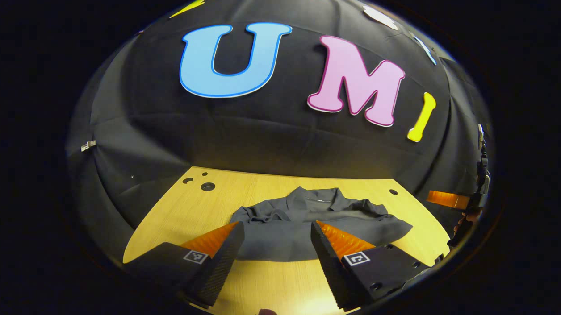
Camera-wise, the spot at pixel (296, 124) or the spot at pixel (287, 236), which is closer?
The spot at pixel (287, 236).

How far is the wooden table @ (181, 210) away from the spot at pixel (219, 243)?
33.5 cm.

What depth does the camera see the wooden table @ (181, 210) at?
31.3 cm.

Which lies at the greater depth: the spot at pixel (338, 195) or the spot at pixel (230, 216)?
The spot at pixel (338, 195).

